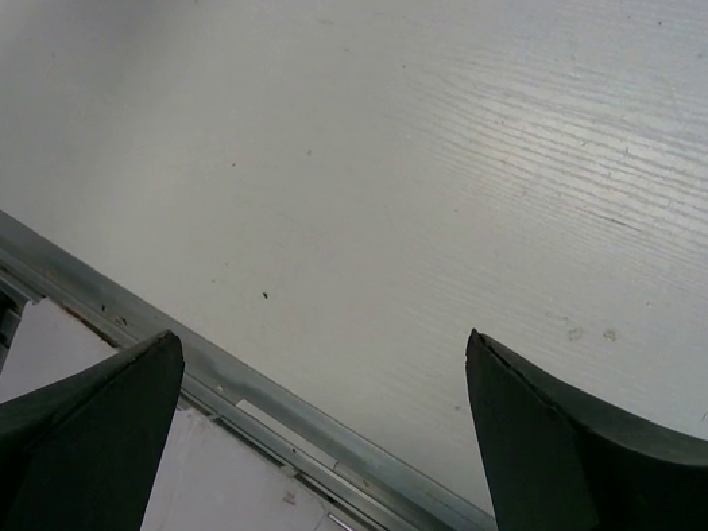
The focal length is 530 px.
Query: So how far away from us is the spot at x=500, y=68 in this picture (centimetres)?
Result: 27.3 centimetres
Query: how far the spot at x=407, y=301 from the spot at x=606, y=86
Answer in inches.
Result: 5.5 inches
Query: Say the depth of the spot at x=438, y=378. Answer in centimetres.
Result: 27.4 centimetres
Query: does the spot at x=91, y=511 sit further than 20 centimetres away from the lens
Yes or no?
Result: no
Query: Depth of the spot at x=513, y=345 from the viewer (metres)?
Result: 0.260 metres
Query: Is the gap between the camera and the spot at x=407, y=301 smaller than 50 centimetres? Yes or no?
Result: yes
